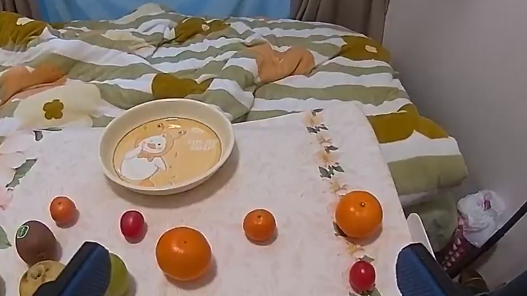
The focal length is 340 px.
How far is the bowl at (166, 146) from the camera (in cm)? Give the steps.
Physical size ≈ 19.8 cm
Edge pixels: (100, 152), (234, 140)
Size in the image = √((234 − 100)² + (152 − 140)²) = 135 px
Distance = focal length × physical size / size in the image = 340 × 19.8 / 135 = 49.9 cm
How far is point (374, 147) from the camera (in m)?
0.51
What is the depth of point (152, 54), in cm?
117.4
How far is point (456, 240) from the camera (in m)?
0.78
